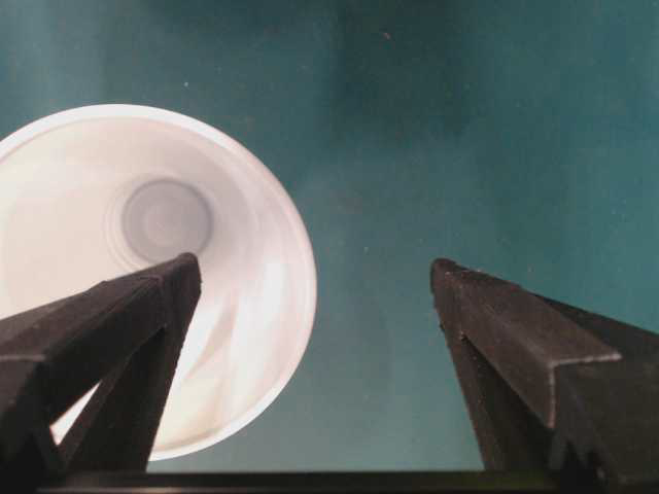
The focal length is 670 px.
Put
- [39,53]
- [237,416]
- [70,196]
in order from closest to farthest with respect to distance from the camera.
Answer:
[237,416]
[70,196]
[39,53]

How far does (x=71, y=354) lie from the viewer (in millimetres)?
96

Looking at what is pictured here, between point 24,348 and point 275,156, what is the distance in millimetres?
137

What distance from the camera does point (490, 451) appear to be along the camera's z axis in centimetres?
11.8

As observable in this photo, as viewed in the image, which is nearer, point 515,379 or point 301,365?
point 515,379

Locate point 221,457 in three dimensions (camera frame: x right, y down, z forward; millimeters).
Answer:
(-38, 73, 243)

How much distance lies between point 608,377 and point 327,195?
148mm

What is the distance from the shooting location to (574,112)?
231 millimetres

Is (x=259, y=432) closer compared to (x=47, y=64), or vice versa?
(x=47, y=64)

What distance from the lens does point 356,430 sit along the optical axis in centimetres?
24.8

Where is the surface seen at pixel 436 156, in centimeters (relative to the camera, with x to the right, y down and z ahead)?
(3.8, -3.4, 22.7)

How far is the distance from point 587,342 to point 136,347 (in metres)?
0.077

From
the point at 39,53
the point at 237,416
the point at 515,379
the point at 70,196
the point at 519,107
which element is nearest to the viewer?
the point at 515,379

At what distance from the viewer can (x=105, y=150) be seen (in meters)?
0.170

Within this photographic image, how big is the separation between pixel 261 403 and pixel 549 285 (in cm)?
13.6

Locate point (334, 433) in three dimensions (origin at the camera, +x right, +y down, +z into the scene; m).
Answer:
(0.003, 0.065, 0.247)

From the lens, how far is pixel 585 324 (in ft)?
0.345

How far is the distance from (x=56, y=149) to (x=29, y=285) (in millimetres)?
40

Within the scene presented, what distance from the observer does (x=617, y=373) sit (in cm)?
8.6

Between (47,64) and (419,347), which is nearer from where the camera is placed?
(47,64)

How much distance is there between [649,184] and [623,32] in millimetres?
55

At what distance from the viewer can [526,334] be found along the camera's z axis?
0.340 feet

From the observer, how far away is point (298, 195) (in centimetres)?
22.4
